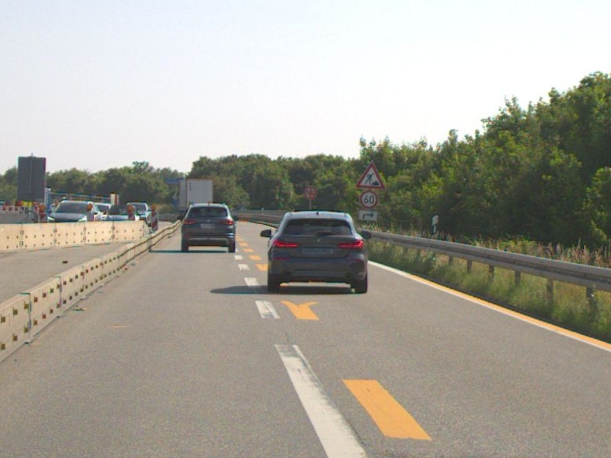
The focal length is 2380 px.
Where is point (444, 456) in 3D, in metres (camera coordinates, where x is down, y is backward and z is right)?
(1.38, -14.48, 0.84)

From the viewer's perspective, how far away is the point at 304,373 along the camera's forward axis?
21452 millimetres

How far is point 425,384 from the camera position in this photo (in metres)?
20.5

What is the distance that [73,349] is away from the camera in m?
24.6

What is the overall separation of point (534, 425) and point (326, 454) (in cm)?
286

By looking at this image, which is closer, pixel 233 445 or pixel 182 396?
pixel 233 445

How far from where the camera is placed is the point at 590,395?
20.0m

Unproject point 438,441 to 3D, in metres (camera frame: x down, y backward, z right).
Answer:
(1.38, -15.57, 0.87)

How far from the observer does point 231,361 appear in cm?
2281

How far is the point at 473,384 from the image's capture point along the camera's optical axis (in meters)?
20.6

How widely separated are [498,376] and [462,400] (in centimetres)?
297

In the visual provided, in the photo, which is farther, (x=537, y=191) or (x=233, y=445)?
(x=537, y=191)

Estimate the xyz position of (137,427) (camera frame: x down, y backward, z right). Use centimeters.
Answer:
(134, -1608, -114)

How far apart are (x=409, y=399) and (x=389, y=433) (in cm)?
307

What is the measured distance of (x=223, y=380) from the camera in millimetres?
20540

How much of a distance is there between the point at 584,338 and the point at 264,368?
23.8 feet

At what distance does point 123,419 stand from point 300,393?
9.37ft

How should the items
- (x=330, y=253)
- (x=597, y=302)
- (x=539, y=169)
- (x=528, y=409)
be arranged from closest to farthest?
1. (x=528, y=409)
2. (x=597, y=302)
3. (x=330, y=253)
4. (x=539, y=169)

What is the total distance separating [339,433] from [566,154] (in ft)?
181

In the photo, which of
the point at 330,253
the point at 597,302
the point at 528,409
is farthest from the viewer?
the point at 330,253

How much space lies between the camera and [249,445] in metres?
15.0

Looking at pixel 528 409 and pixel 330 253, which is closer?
pixel 528 409

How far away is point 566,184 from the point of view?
68717 mm
